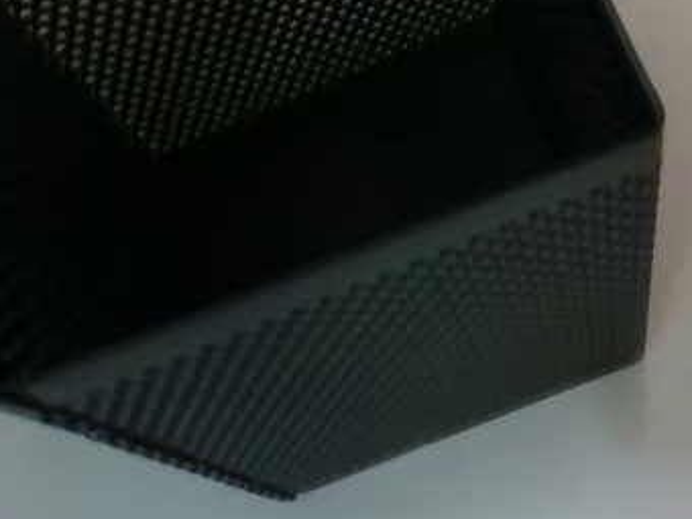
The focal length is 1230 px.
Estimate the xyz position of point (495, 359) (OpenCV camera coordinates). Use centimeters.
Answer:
(2.2, 1.5, 18.1)

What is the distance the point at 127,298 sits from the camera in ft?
0.614

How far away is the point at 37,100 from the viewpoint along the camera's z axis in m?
0.183

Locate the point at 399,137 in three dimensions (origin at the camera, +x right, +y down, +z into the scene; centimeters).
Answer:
(1.0, -2.3, 23.6)

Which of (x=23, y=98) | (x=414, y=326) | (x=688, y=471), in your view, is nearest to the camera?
(x=414, y=326)

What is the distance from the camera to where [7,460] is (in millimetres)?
240

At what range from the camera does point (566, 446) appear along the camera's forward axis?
0.216 metres

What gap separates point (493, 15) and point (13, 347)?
128 mm

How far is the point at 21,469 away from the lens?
0.239m

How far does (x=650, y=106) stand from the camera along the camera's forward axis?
116mm

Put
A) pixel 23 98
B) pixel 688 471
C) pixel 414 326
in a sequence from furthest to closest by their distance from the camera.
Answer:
1. pixel 688 471
2. pixel 23 98
3. pixel 414 326

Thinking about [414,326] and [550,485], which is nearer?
[414,326]

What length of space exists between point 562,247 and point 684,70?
0.347 ft

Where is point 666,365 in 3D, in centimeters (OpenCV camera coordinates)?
(5.7, 1.9, 21.7)

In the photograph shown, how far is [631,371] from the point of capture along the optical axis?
0.218 meters

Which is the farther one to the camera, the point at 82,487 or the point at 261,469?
the point at 82,487

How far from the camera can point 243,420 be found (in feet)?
0.541

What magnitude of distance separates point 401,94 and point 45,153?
0.082 metres

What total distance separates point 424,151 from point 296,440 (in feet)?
0.237

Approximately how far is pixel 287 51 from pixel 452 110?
1.33 inches

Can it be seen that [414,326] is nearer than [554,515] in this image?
Yes

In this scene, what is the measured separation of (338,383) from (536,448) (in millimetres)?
67

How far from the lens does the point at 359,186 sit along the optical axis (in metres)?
0.235
